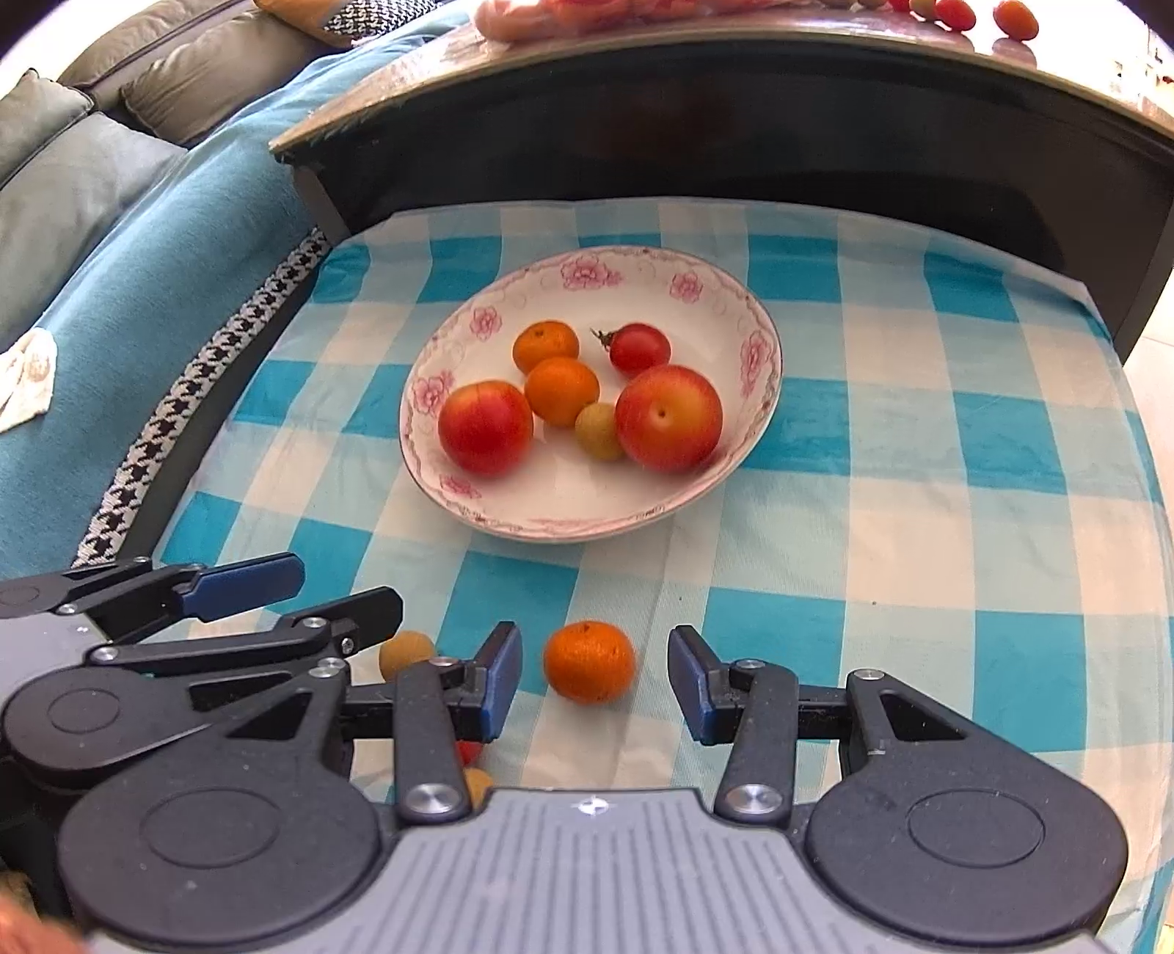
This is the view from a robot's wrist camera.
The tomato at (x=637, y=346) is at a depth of 10.0in.
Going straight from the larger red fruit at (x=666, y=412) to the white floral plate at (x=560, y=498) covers 2.6in.
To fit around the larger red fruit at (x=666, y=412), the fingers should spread 1.7in.
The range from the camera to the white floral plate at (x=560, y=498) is 9.6in.
